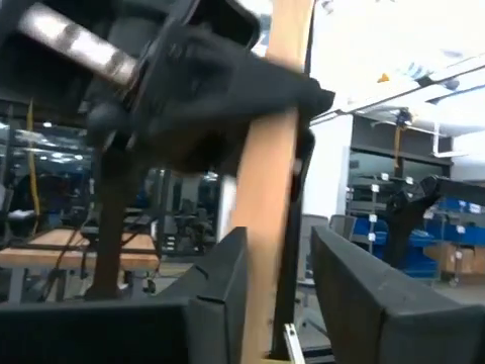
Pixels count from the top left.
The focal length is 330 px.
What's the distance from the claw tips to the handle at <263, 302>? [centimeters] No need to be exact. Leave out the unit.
2
